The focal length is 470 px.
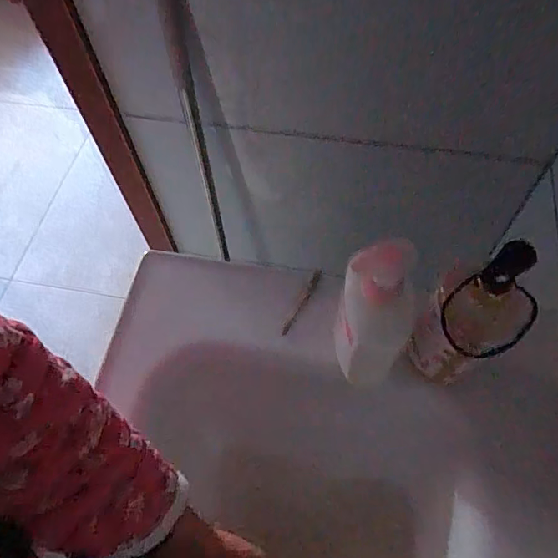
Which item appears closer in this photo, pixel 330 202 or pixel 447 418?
pixel 447 418

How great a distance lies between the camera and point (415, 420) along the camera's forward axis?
1.568ft

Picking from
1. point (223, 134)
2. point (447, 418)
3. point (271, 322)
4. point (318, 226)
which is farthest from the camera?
point (318, 226)

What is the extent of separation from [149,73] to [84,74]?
4.91 inches

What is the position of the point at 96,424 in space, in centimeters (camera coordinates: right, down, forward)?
(-13.1, 10.4, 33.3)

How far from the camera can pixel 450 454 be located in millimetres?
468

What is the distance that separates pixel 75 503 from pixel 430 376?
1.067 ft

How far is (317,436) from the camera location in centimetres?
51.5

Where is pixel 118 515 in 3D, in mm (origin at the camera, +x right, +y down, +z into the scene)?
(-113, 167, 328)

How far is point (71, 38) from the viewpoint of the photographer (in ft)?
2.061

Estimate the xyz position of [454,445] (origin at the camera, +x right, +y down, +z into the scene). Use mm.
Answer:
(176, 167, 466)

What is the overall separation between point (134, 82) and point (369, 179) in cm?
41.6

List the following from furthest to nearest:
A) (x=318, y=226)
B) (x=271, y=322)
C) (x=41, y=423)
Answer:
(x=318, y=226) > (x=271, y=322) > (x=41, y=423)

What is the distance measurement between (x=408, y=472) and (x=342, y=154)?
0.495 m

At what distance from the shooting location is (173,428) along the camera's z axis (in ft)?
1.773

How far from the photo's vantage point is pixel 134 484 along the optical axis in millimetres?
331

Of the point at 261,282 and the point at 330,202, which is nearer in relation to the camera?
the point at 261,282

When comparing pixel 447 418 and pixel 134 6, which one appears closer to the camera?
pixel 447 418

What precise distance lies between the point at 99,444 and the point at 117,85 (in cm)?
53.6

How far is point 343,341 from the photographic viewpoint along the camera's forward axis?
0.463 m

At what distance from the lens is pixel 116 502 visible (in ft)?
1.073

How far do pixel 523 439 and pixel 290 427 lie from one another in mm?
232

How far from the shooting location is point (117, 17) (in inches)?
22.04
